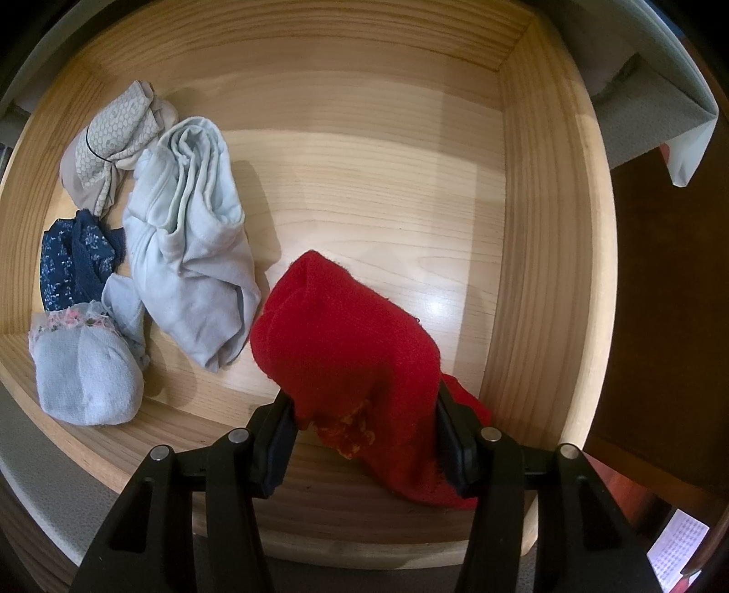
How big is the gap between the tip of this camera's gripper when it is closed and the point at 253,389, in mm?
135

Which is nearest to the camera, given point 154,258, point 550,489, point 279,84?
point 550,489

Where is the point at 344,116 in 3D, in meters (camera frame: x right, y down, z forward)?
(-0.015, -0.172, 0.208)

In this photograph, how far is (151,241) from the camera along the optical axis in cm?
13.0

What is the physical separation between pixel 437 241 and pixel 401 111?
5.03 inches

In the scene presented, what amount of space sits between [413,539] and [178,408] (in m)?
0.23

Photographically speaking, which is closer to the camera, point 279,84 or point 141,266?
point 141,266

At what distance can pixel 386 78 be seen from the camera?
0.674 ft

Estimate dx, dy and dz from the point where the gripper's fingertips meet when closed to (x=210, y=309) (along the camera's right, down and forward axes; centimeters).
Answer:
(-10.4, -3.6, 4.4)

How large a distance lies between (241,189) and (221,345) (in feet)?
0.43

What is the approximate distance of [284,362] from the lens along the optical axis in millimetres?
82

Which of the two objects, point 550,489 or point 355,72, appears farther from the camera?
point 355,72

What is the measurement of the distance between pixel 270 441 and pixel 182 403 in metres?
0.21

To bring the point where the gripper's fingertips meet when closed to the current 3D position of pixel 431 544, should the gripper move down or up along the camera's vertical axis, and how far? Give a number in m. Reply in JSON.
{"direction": "down", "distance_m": 0.091}

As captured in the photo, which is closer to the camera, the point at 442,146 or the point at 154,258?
the point at 154,258

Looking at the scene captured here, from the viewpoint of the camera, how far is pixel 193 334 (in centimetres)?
17.1

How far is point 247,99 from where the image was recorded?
20.2 centimetres

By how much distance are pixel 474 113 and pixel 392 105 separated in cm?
8.3

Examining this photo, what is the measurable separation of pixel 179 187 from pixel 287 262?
109 mm

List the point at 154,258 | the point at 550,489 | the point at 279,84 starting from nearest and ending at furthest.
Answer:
1. the point at 550,489
2. the point at 154,258
3. the point at 279,84

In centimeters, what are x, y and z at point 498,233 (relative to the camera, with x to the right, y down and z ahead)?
(12.0, -6.6, 21.8)

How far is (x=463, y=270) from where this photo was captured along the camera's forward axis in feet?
0.72

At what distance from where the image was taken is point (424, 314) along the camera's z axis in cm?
21.9

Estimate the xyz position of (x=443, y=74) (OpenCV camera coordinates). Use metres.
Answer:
(0.085, -0.244, 0.206)

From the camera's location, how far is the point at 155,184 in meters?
0.11

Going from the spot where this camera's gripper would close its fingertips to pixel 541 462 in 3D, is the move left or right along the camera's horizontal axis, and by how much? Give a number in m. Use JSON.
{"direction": "right", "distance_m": 0.055}

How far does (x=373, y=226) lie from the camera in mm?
214
